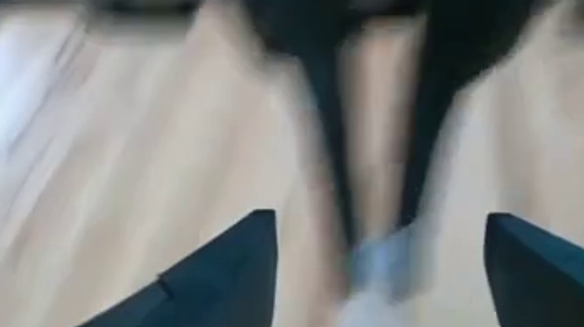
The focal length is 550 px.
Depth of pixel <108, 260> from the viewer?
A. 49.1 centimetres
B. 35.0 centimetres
B

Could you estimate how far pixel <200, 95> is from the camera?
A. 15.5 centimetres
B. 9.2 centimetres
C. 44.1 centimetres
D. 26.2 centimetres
C

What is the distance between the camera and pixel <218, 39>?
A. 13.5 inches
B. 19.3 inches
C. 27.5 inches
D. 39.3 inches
B

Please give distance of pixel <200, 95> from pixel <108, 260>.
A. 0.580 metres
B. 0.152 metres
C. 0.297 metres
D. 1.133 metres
B

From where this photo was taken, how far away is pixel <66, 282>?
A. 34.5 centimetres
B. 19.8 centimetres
A

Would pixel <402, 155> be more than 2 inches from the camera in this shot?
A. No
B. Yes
B

